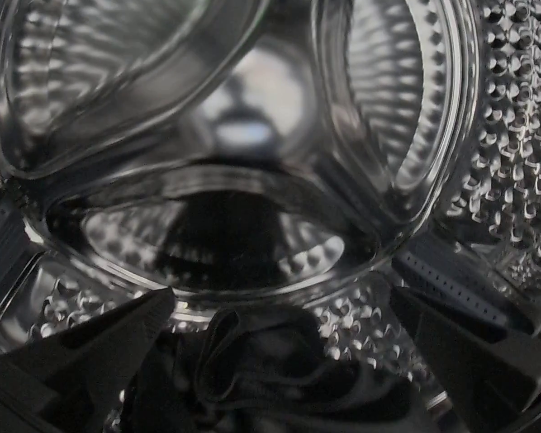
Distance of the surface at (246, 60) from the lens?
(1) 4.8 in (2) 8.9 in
(1) 4.8 in
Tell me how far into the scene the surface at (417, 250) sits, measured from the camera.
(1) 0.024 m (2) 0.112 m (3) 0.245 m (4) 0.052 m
(3) 0.245 m
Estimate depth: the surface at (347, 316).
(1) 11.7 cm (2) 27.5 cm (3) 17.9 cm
(2) 27.5 cm
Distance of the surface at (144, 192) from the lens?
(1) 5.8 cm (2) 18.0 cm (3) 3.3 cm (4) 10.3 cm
(2) 18.0 cm
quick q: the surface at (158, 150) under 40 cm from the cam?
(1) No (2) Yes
(2) Yes
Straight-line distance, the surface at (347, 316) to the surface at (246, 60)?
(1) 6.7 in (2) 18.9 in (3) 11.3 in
(3) 11.3 in
